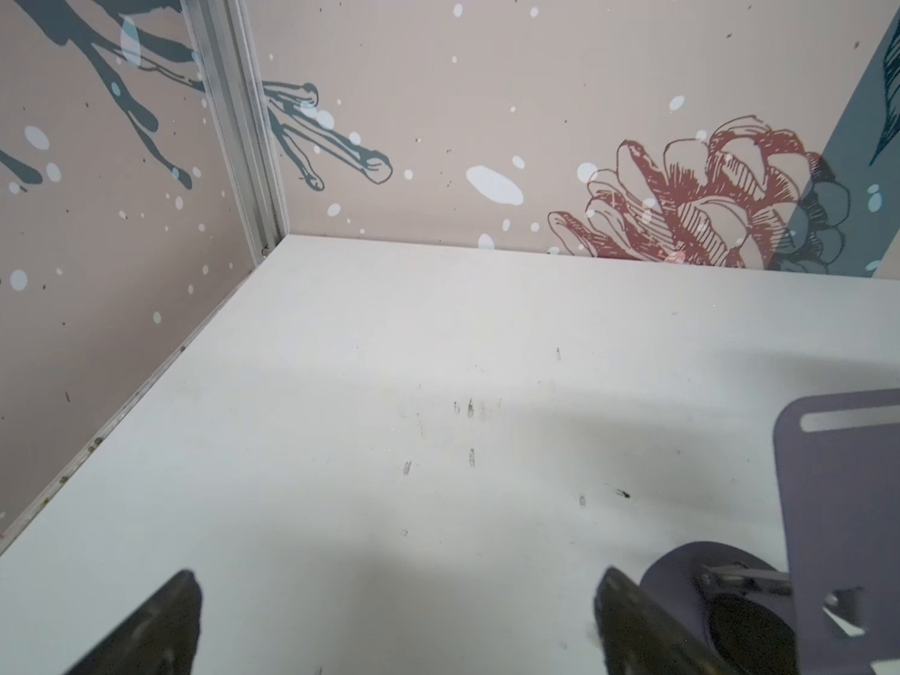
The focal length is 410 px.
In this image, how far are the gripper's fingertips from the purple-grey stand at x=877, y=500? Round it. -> about 6 in
